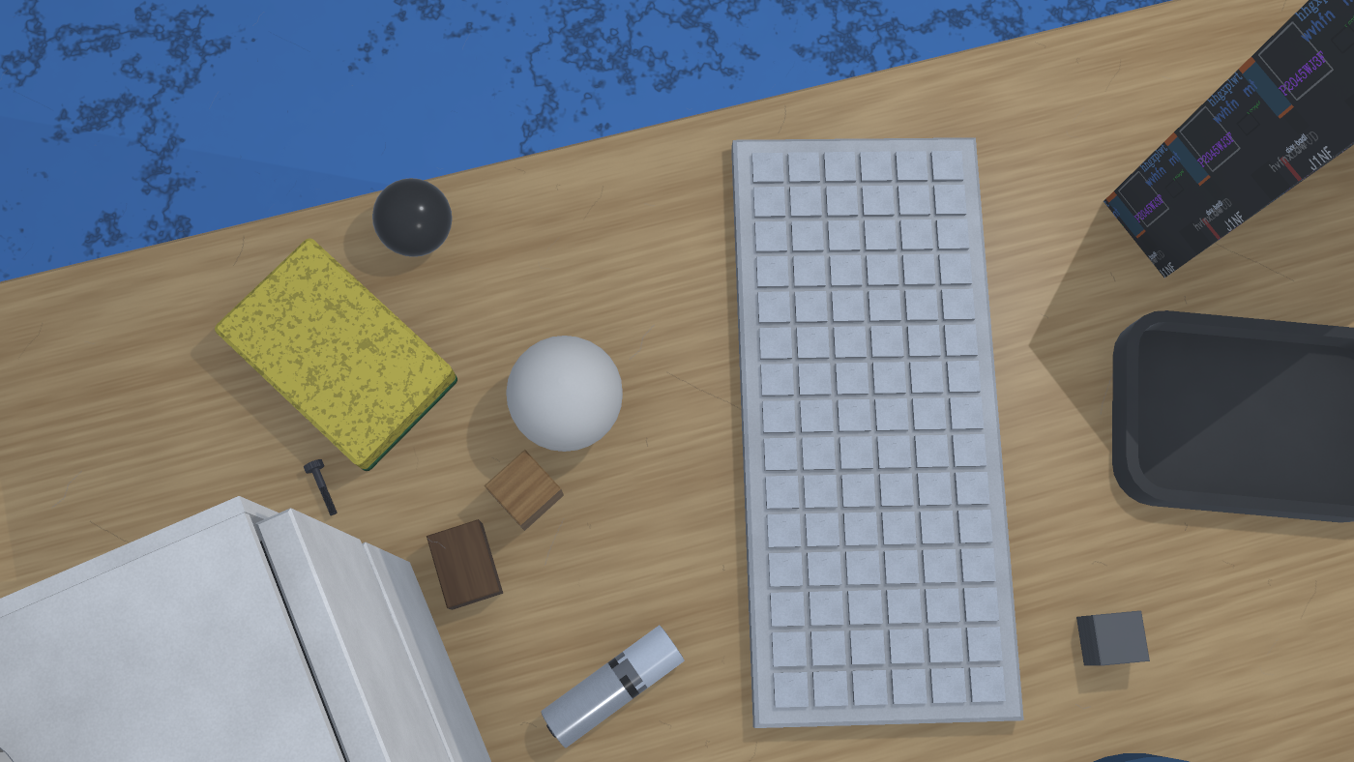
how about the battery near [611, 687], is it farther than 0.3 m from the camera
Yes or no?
yes
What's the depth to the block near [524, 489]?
The camera is 0.610 m from the block near [524, 489].
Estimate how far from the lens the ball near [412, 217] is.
Roughly 0.625 m.
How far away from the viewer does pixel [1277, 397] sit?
The camera is 0.657 m from pixel [1277, 397].
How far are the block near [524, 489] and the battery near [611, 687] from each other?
0.102 m or so.
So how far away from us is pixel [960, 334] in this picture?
Pixel [960, 334] sits about 0.644 m away.
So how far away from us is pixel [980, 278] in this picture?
0.654 m.
